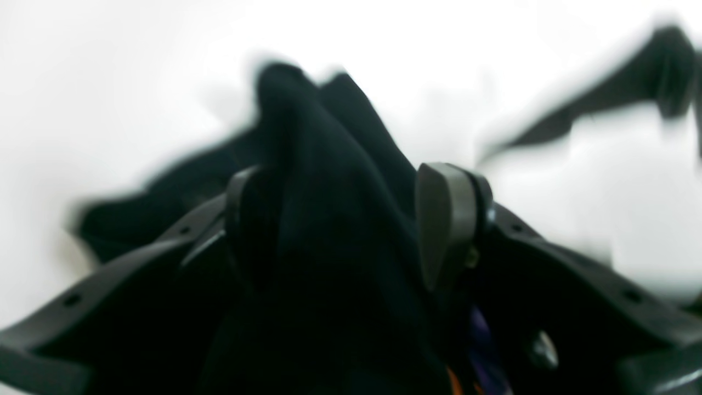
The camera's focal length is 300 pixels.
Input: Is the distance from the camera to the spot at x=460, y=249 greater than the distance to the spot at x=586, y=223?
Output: No.
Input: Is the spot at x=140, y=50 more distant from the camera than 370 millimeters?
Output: No.
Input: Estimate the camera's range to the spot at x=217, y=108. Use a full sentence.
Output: Seen from the camera, the spot at x=217, y=108 lies at a depth of 196 millimeters.
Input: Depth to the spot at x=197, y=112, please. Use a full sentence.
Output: The spot at x=197, y=112 lies at roughly 196 millimeters from the camera.
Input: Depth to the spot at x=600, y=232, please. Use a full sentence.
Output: The spot at x=600, y=232 appears at a camera distance of 199 millimeters.
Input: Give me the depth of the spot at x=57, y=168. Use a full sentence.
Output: In this image, the depth of the spot at x=57, y=168 is roughly 193 millimeters.
